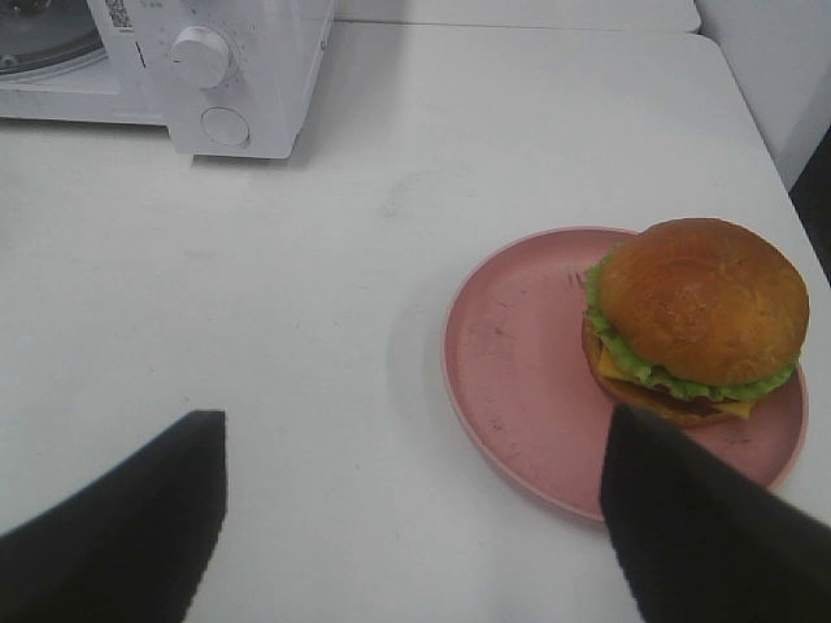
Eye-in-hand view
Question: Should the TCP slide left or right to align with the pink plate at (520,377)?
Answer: Right, no doubt.

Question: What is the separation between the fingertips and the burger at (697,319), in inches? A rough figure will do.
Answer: I'd put it at 10 in.

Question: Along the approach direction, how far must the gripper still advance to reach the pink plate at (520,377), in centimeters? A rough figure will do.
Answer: Approximately 25 cm.

